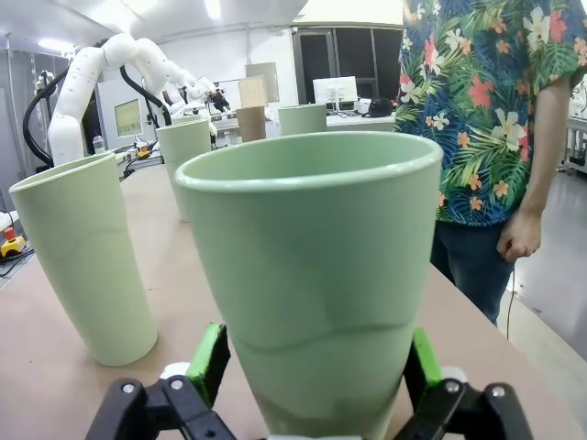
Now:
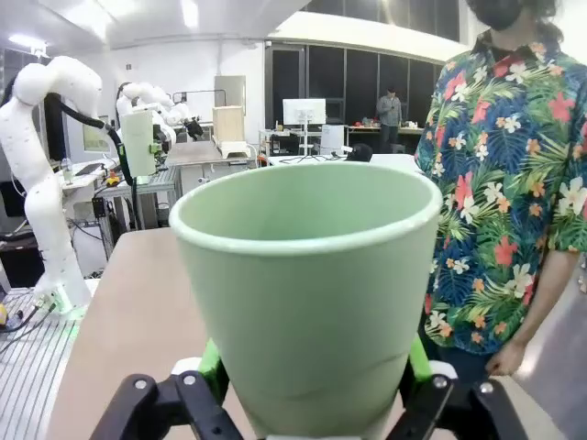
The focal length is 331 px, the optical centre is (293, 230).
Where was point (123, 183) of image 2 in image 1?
[153, 155]
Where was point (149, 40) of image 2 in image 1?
[176, 36]
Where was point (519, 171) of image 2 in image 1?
[472, 10]
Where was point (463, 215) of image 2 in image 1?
[433, 69]
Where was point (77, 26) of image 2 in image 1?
[104, 26]
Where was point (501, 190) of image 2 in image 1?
[461, 33]
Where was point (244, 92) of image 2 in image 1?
[275, 78]
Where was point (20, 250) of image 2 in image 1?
hidden
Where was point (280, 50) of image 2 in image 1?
[307, 35]
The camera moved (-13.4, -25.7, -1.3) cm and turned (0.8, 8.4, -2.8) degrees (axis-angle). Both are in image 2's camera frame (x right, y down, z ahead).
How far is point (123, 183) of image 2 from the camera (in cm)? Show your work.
In image 1: (153, 155)
Lens distortion: too large to triangulate
Depth ≈ 218.9 cm
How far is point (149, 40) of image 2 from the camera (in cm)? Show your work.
In image 1: (176, 36)
Lens distortion: too large to triangulate
Depth ≈ 495.1 cm
